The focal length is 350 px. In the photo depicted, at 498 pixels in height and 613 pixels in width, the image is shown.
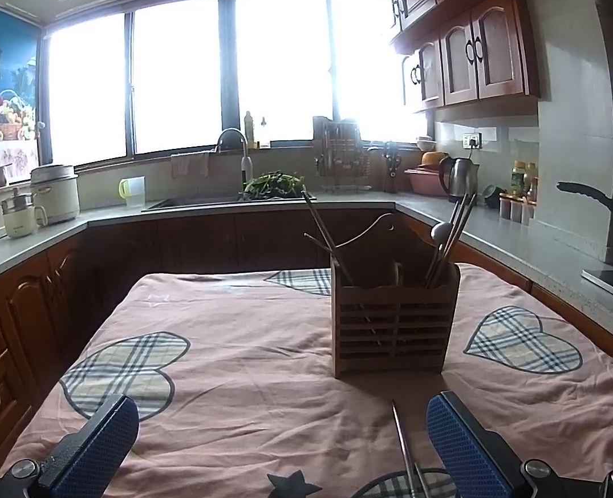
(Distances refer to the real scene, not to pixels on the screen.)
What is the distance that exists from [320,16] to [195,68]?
902 mm

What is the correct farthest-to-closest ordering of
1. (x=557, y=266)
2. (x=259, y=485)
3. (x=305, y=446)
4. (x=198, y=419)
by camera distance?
1. (x=557, y=266)
2. (x=198, y=419)
3. (x=305, y=446)
4. (x=259, y=485)

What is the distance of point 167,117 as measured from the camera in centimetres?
208.7

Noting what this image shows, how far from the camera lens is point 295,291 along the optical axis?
67.7cm

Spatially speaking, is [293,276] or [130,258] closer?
[293,276]

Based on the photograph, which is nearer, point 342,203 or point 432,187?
point 342,203

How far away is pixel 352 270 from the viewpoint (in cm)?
42.9

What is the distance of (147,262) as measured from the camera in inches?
59.64

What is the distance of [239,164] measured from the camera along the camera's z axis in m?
1.969

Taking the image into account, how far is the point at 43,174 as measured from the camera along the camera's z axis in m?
1.372

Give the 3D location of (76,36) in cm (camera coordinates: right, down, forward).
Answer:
(-159.9, -163.3, 180.6)

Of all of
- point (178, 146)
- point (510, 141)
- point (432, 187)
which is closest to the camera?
point (510, 141)

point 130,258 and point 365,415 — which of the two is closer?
point 365,415

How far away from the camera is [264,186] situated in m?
1.754

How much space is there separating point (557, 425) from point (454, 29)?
5.270 feet

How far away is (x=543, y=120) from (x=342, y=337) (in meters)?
1.072

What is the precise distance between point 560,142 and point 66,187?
2.086 meters

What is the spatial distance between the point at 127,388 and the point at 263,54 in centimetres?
223.3

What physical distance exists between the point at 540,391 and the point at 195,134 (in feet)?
7.384

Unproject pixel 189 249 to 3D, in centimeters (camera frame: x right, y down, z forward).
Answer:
(-52.6, -0.7, 152.5)

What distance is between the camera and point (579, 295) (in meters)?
0.509

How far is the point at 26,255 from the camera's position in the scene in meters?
0.964

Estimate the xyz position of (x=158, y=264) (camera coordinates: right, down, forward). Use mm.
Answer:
(-681, 62, 1522)
